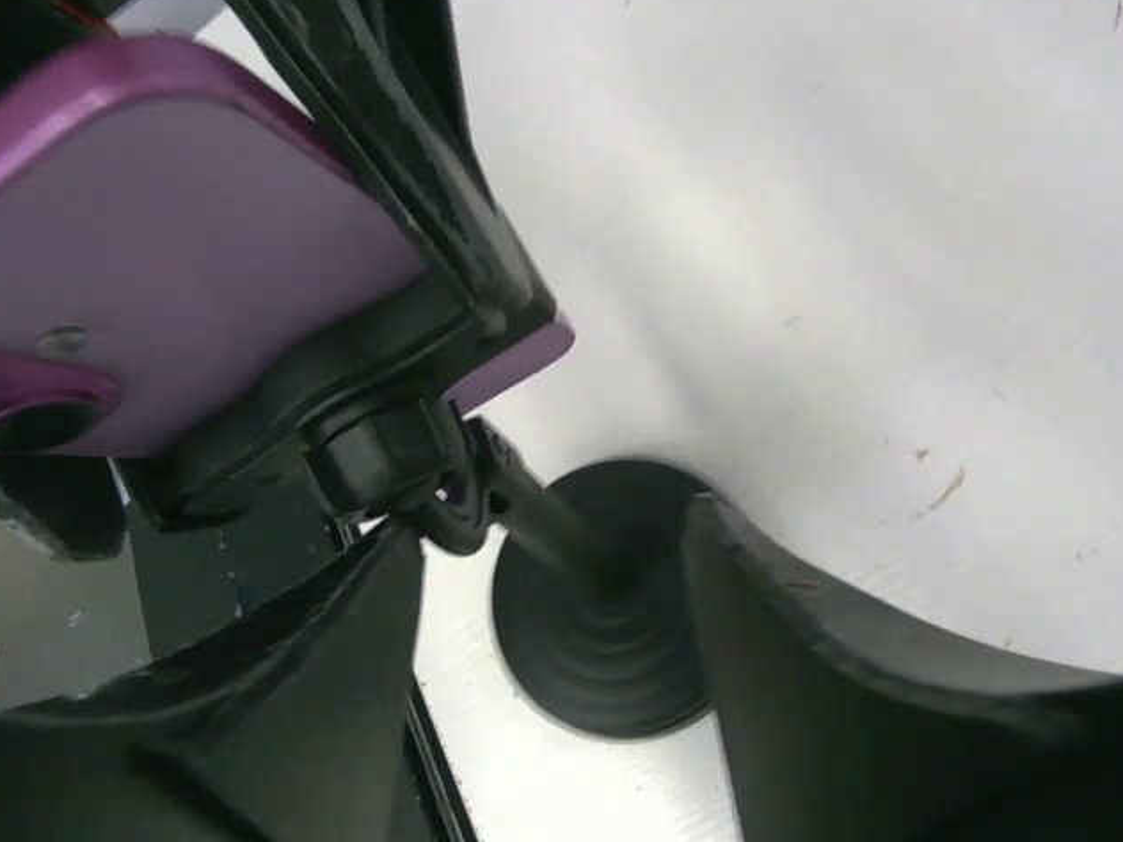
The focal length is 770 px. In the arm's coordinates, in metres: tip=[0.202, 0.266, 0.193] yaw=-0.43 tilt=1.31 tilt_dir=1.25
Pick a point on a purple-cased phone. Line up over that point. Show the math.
Purple-cased phone: pixel (66, 290)
Where the gripper would land: (739, 631)
Gap right in the picture ≈ -0.024 m
Gap up in the picture ≈ 0.007 m
Picture right, in the arm's axes = (cos(yaw), sin(yaw)) = (cos(-0.43), sin(-0.43)) = (0.909, -0.417)
Picture up, in the arm's axes = (-sin(yaw), cos(yaw)) = (0.417, 0.909)
Move = gap right · picture right + gap up · picture up = -0.024 · (0.909, -0.417) + 0.007 · (0.417, 0.909) = (-0.019, 0.016) m
Target = tip + move = (0.202, 0.266) + (-0.019, 0.016) = (0.183, 0.282) m
Length of the move = √((-0.019)² + 0.016²) = 0.025 m
Already lined up (within 0.02 m)? 0.025 ≥ 0.02, so no
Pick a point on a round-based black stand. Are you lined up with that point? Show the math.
Round-based black stand: pixel (596, 633)
Where the gripper would land: (739, 631)
Gap right in the picture ≈ -0.056 m
Gap up in the picture ≈ 0.002 m
Picture right, in the arm's axes = (cos(yaw), sin(yaw)) = (cos(-0.43), sin(-0.43)) = (0.909, -0.417)
Picture up, in the arm's axes = (-sin(yaw), cos(yaw)) = (0.417, 0.909)
Move = gap right · picture right + gap up · picture up = -0.056 · (0.909, -0.417) + 0.002 · (0.417, 0.909) = (-0.050, 0.025) m
Target = tip + move = (0.202, 0.266) + (-0.050, 0.025) = (0.152, 0.291) m
Length of the move = √((-0.050)² + 0.025²) = 0.056 m
Lined up (within 0.02 m)? 0.056 ≥ 0.02, so no
